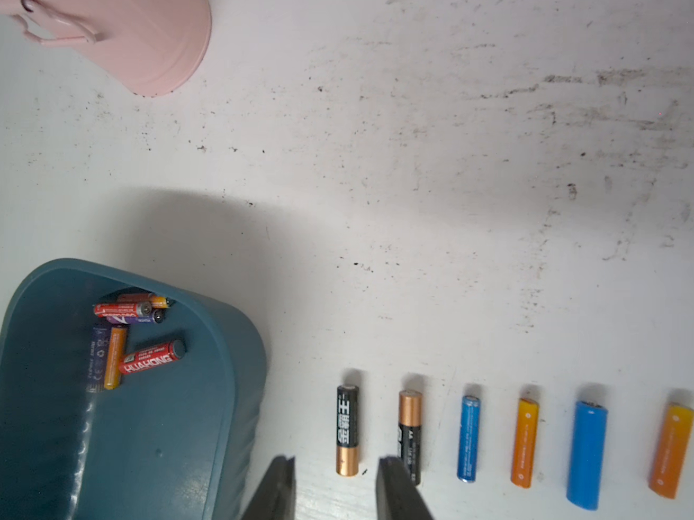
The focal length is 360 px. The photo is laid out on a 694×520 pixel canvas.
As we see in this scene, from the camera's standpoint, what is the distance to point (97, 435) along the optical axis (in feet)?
0.838

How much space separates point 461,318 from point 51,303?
0.864 ft

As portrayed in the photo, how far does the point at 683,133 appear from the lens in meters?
0.205

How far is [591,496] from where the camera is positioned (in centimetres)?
18.8

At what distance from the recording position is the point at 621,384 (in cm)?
19.9

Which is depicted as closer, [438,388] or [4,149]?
[438,388]

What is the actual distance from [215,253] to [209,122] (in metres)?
0.090

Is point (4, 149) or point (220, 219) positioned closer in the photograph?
point (220, 219)

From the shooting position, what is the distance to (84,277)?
0.734 feet

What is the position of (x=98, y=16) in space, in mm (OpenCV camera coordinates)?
(-141, -129, 198)

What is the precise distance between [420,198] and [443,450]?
5.61 inches

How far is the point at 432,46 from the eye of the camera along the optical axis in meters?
0.234

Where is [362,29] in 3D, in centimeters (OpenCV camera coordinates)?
(1.0, -14.2, 24.4)

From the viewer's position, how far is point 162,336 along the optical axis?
25.2 cm

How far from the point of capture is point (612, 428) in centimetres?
19.8

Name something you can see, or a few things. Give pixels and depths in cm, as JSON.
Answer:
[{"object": "box", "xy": [124, 480], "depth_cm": 24.8}]

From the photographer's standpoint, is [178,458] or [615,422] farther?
[178,458]

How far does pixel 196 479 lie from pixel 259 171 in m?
0.205
